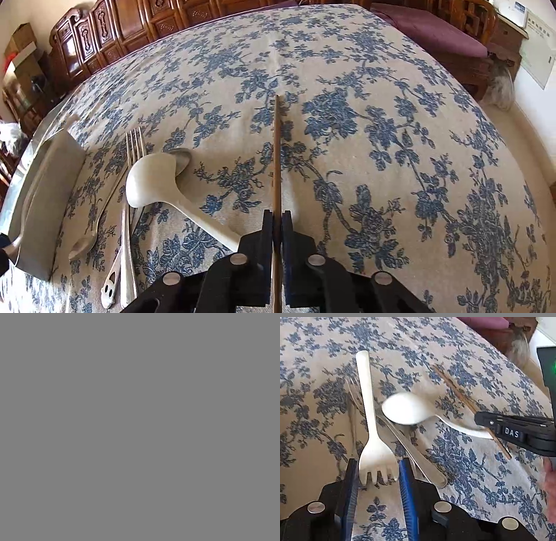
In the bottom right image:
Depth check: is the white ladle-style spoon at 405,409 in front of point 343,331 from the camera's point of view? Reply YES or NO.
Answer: YES
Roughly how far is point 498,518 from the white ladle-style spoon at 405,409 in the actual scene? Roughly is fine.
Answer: ~0.17m
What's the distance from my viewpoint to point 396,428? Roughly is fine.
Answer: ~0.27m
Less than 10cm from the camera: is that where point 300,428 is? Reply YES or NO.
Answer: NO
